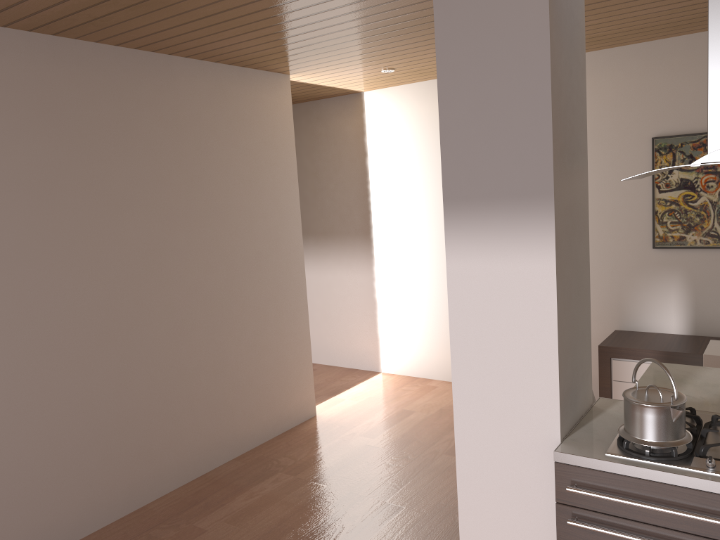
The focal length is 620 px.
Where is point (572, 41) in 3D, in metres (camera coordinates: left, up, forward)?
(-0.73, 0.78, 2.14)

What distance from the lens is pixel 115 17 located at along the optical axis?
3.01 meters

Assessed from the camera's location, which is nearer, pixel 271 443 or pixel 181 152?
pixel 181 152

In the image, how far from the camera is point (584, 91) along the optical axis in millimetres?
2267

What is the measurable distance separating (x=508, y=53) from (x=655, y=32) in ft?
8.93

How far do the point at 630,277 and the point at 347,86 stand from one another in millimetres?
2809

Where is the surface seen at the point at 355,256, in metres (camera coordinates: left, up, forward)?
(0.04, 0.13, 6.14)

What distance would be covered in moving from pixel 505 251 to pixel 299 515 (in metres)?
2.18

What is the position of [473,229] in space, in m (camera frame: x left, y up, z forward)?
(-0.40, 0.14, 2.19)

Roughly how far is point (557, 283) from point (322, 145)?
444cm

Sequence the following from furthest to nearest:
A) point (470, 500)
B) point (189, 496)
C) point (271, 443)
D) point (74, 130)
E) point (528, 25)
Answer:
point (271, 443), point (189, 496), point (74, 130), point (470, 500), point (528, 25)

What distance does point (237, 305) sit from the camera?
14.3 feet

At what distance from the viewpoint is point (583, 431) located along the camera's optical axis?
7.20 ft

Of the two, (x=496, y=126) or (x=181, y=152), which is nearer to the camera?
(x=496, y=126)

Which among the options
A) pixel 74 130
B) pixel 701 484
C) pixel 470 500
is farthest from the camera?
pixel 74 130

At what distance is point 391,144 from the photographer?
5.72 metres

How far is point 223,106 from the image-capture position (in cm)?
421

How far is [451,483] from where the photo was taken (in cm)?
378

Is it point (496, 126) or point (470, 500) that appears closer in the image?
point (496, 126)

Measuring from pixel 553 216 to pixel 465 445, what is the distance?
0.91 meters

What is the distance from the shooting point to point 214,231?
417 centimetres

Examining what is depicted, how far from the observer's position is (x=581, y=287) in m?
2.28

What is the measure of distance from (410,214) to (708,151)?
3.95 m
